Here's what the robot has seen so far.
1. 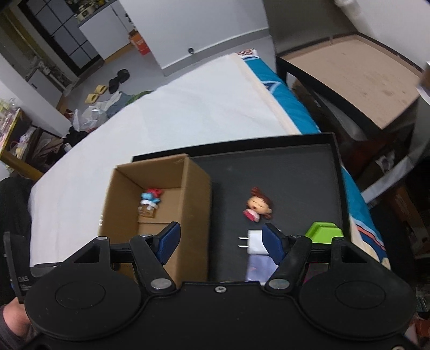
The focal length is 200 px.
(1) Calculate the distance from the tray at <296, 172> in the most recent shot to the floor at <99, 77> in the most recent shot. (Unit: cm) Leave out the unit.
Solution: 253.8
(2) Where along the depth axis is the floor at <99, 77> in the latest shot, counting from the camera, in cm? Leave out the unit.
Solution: 188.1
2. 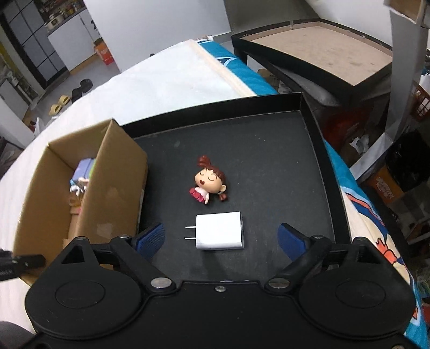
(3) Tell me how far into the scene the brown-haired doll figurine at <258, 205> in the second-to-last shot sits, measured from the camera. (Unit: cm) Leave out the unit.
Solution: 28.7
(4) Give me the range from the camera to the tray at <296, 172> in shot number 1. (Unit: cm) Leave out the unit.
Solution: 31.7
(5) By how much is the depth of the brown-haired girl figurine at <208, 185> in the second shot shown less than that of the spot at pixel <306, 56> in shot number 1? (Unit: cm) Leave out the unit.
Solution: 25.4
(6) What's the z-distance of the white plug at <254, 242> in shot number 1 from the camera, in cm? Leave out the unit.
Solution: 27.3
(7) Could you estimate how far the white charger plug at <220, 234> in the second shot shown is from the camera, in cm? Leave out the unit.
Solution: 18.8
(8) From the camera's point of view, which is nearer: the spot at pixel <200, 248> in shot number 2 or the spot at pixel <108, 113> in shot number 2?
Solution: spot at pixel <200, 248> in shot number 2
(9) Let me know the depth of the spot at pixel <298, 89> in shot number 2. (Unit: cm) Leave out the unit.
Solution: 34.3
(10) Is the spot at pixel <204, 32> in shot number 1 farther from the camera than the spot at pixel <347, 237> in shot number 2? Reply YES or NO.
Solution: YES.
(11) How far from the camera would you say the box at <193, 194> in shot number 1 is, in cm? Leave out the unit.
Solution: 28.0
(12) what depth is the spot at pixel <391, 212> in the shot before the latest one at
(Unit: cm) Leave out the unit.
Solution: 42.9
